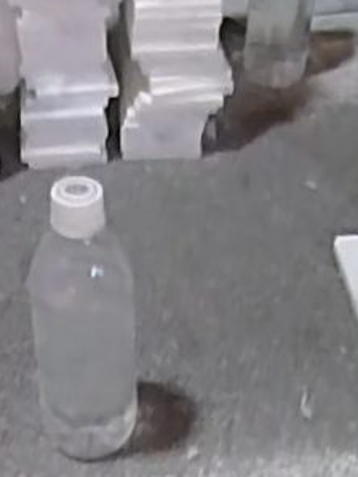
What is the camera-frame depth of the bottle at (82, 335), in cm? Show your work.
Edges: (78, 175), (85, 461)
True size across the line of sight ≈ 18.2 cm
Size in pixels = sqrt((85 - 78)^2 + (461 - 175)^2) = 286 px
Focal length ≈ 940 px
Distance from the camera = focal length * true size / size in pixels = 940 * 18.2 / 286 = 59.8 cm
